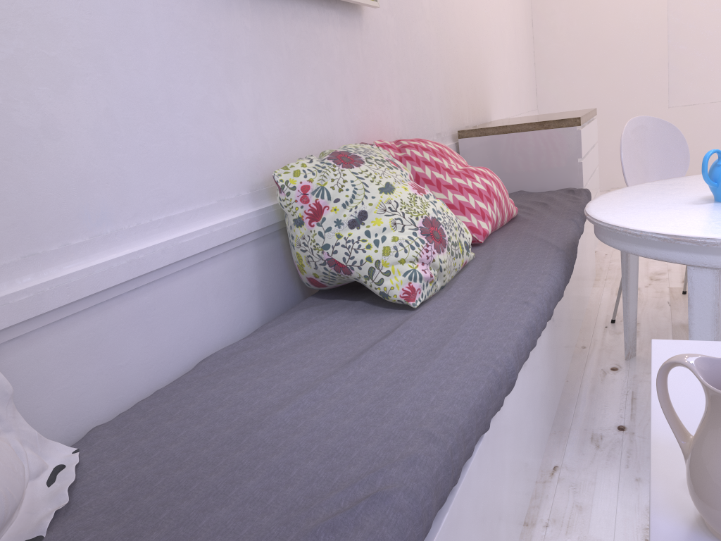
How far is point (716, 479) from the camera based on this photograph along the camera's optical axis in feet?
1.63

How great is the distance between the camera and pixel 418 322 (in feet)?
4.99

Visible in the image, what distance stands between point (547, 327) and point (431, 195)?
527 millimetres

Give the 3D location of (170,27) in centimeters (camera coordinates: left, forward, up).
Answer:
(45, 149, 58)

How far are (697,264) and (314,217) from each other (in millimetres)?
964

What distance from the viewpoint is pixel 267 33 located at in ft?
6.12

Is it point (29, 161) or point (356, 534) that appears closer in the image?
point (356, 534)

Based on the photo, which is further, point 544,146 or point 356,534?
point 544,146

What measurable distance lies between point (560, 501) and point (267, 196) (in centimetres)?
115

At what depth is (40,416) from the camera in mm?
1166

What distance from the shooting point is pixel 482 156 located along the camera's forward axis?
3.48 metres

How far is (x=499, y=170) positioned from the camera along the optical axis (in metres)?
3.46

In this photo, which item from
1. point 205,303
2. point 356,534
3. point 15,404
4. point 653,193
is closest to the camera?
point 356,534

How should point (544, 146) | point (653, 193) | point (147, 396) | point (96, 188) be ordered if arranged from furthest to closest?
point (544, 146), point (653, 193), point (147, 396), point (96, 188)

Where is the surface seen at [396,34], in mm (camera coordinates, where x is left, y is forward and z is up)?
(-159, 2798, 1059)

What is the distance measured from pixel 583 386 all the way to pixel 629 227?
75 centimetres

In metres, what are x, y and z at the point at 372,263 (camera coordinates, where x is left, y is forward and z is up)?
(-0.03, 1.66, 0.02)

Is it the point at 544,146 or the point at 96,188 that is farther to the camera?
the point at 544,146

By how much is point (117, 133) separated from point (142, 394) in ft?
1.89

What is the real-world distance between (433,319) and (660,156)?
1.70m

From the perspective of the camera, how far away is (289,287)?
1962 mm

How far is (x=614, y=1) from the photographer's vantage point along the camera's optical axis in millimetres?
5618

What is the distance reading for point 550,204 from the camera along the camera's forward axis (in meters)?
2.91
